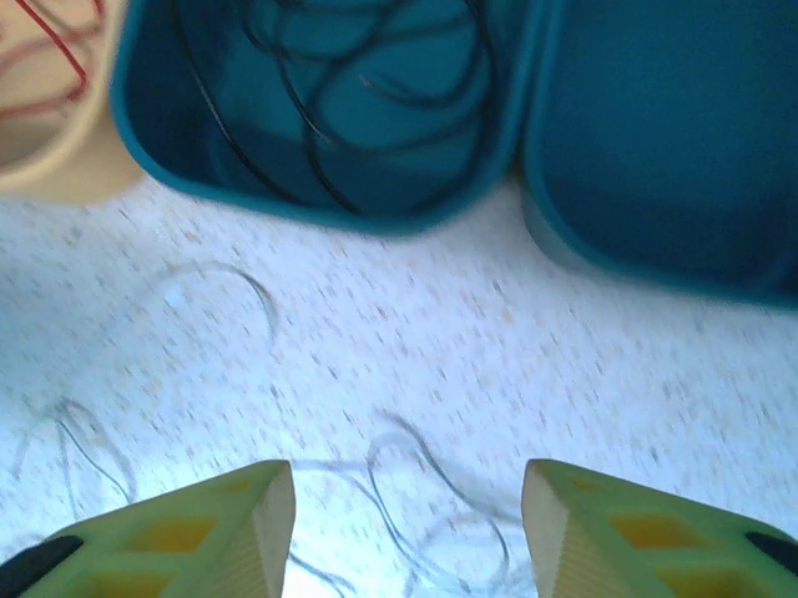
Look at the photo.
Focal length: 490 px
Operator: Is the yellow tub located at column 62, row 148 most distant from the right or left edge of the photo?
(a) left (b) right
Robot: (b) right
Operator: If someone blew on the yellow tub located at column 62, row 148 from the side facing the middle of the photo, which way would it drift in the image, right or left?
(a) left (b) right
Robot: (a) left
